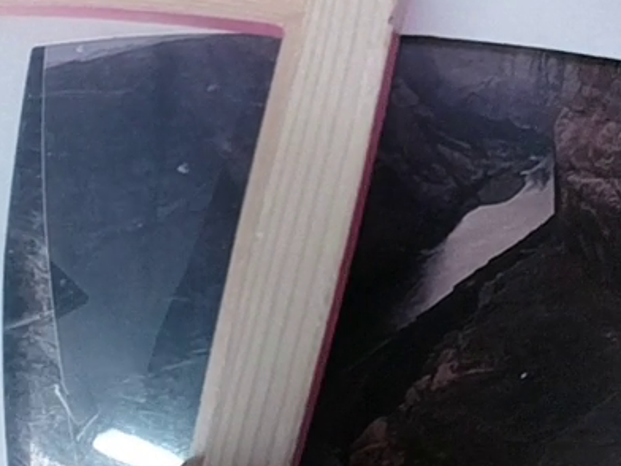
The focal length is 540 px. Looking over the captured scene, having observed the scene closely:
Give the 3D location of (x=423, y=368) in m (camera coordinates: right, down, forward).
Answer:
(0.022, 0.026, 0.102)

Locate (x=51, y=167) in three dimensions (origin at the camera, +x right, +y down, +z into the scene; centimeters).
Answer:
(-6.1, -1.6, 11.8)

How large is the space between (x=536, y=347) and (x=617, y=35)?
0.068 meters

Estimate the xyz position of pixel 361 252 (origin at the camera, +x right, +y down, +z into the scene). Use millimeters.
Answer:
(10, 4, 104)

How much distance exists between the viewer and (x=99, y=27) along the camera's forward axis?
11.7 centimetres

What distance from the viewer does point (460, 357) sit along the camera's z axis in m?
0.101

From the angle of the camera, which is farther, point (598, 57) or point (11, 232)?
point (11, 232)

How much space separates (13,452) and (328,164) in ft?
0.357

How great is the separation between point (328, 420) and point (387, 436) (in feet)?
0.040

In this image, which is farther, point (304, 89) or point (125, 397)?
point (125, 397)

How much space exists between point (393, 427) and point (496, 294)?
0.108ft

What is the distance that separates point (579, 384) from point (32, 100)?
0.140 meters

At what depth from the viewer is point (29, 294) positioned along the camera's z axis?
0.119m

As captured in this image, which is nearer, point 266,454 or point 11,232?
point 266,454

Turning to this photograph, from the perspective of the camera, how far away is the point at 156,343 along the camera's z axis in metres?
0.113

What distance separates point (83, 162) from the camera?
4.59 inches

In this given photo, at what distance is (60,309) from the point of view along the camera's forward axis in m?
0.117

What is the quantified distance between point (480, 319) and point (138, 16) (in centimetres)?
9.9

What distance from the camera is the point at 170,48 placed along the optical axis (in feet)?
0.375

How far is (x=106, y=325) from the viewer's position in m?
0.115

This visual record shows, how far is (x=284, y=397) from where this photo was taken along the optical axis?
0.091m
